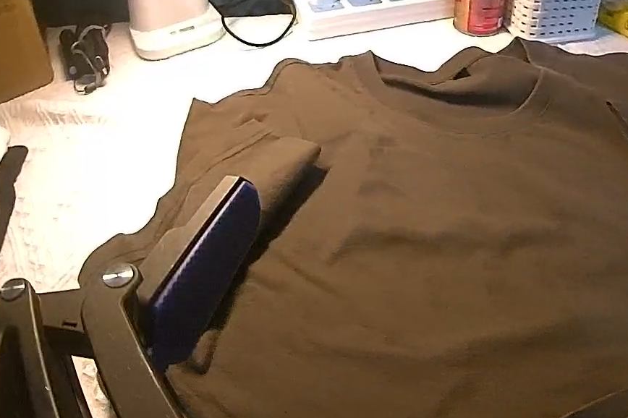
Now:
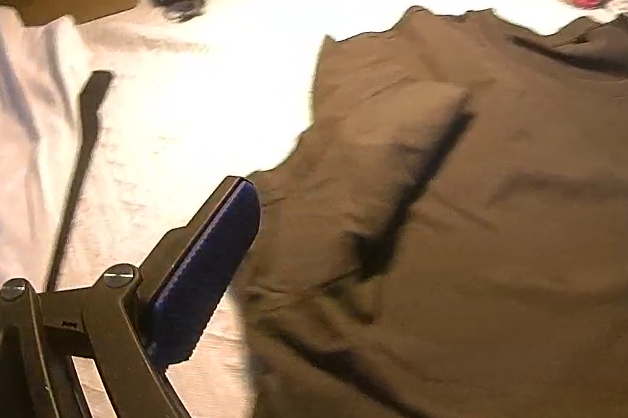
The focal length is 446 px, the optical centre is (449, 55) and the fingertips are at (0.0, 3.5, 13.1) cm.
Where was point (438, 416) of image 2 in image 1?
out of view
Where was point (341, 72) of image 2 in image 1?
[205, 135]
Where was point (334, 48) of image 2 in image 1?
[206, 110]
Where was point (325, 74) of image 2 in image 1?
[190, 139]
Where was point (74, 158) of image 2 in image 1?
out of view
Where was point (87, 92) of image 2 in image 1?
[2, 168]
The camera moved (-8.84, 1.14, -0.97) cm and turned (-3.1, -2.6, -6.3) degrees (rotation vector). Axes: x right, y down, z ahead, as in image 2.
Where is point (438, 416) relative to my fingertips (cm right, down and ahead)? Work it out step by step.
In image 1: out of view, so can't triangulate
Depth ≈ 13.4 cm
Right of the camera ≈ -0.4 cm
Down from the camera ≈ 14.3 cm
Offset = (right, down, depth) - fingertips = (-0.4, 14.3, 13.4) - (0.0, 3.5, 13.1) = (-0.4, 10.8, 0.3) cm
Would closing now pinch that exact spot? no
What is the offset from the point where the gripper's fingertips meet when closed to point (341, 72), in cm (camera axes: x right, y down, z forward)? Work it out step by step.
In image 1: (205, 135)
Lens distortion: too large to triangulate
Depth ≈ 29.1 cm
Right of the camera ≈ -7.2 cm
Down from the camera ≈ 1.1 cm
Offset = (right, down, depth) - fingertips = (-7.2, 1.1, 29.1) - (0.0, 3.5, 13.1) = (-7.2, -2.4, 16.0) cm
Would closing now pinch that exact spot? no
